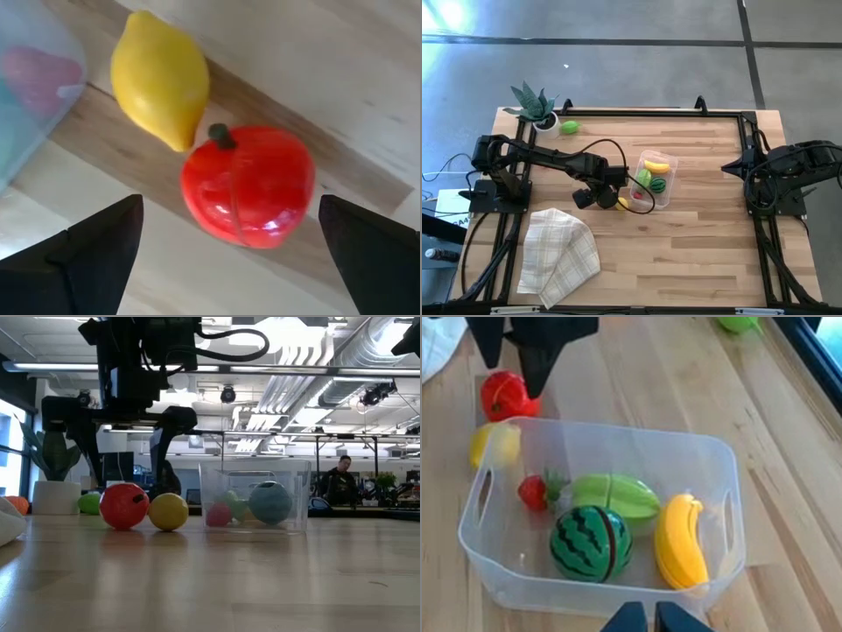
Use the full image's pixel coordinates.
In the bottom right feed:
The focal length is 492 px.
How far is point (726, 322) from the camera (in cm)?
66.6
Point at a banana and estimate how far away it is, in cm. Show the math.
Location: (680, 543)
Edges: (655, 544), (699, 540)
Span in the image = √((699 − 655)² + (544 − 540)²) = 44 px
Real span ≈ 3.5 cm
Distance = focal length × real span ÷ span in the image = 492 × 3.5 ÷ 44 = 39.1 cm
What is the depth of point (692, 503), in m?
0.410
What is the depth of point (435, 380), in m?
0.561
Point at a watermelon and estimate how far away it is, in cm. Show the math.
Location: (591, 545)
Edges: (550, 543), (632, 543)
Span in the image = 632 − 550 = 82 px
Real span ≈ 6.5 cm
Distance = focal length × real span ÷ span in the image = 492 × 6.5 ÷ 82 = 39.0 cm
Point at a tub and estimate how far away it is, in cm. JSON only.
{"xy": [607, 513], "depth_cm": 38.4}
